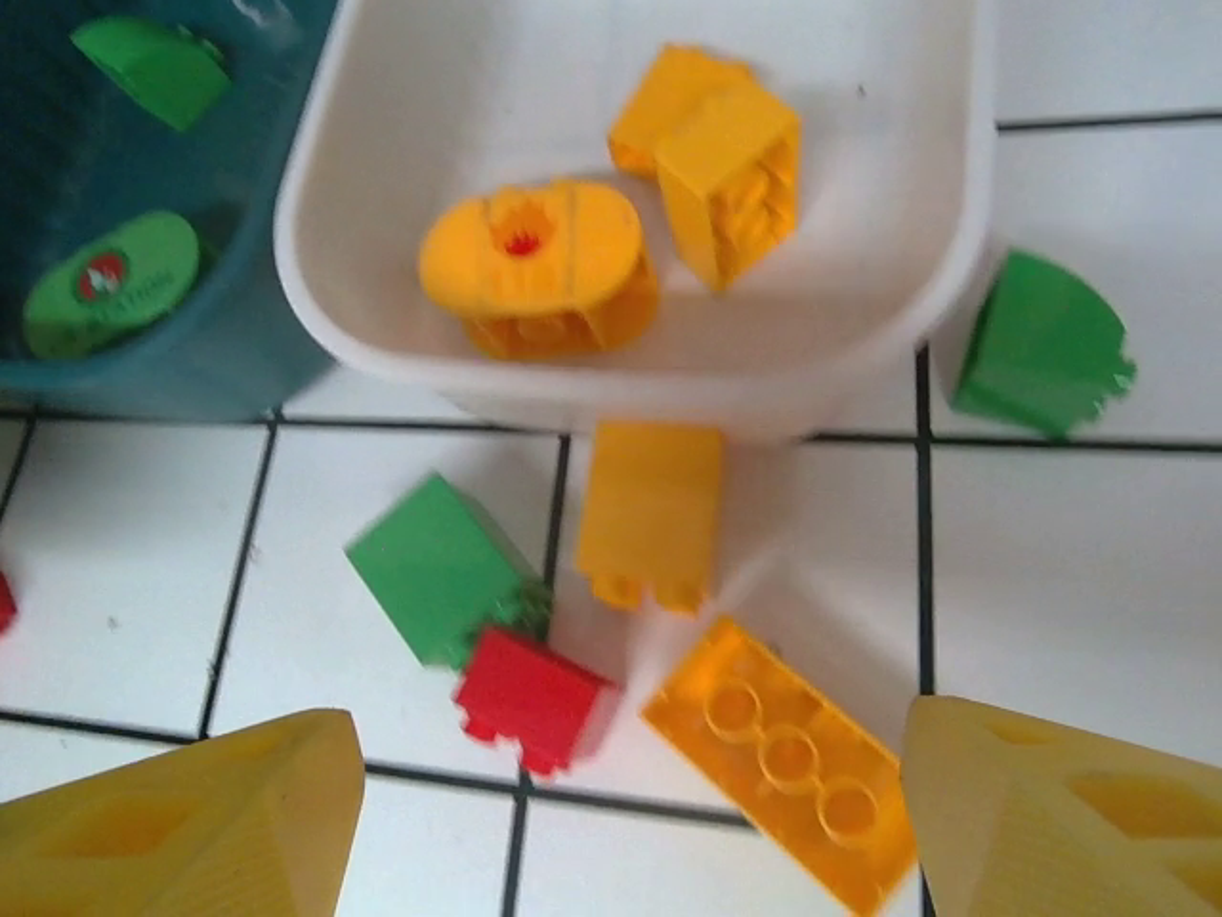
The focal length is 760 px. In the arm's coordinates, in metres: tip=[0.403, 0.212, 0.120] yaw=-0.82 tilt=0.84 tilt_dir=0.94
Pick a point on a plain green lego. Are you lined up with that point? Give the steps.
Plain green lego: pixel (1045, 363)
Where the gripper would land if lowered vertically: (701, 747)
Error right in the picture: about 0.084 m
Error up in the picture: about 0.081 m
Picture right, in the arm's axes = (cos(yaw), sin(yaw)) = (cos(-0.82), sin(-0.82)) = (0.682, -0.731)
Picture up, in the arm's axes = (-sin(yaw), cos(yaw)) = (0.731, 0.682)
Move = error right * picture right + error up * picture up = 0.084 * (0.682, -0.731) + 0.081 * (0.731, 0.682) = (0.116, -0.006) m
Target = tip + move = (0.403, 0.212) + (0.116, -0.006) = (0.519, 0.206) m
Length of the move = sqrt(0.116^2 + (-0.006)^2) = 0.116 m
Lined up (within 0.02 m)? 0.116 >= 0.02, so no
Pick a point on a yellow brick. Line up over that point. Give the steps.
Yellow brick: pixel (728, 163)
Where the gripper would land if lowered vertically: (701, 747)
Error right in the picture: about 0.017 m
Error up in the picture: about 0.133 m
Picture right, in the arm's axes = (cos(yaw), sin(yaw)) = (cos(-0.82), sin(-0.82)) = (0.682, -0.731)
Picture up, in the arm's axes = (-sin(yaw), cos(yaw)) = (0.731, 0.682)
Move = error right * picture right + error up * picture up = 0.017 * (0.682, -0.731) + 0.133 * (0.731, 0.682) = (0.109, 0.078) m
Target = tip + move = (0.403, 0.212) + (0.109, 0.078) = (0.512, 0.290) m
Length of the move = sqrt(0.109^2 + 0.078^2) = 0.134 m
Lined up to begin with (within 0.02 m)? 0.134 >= 0.02, so no
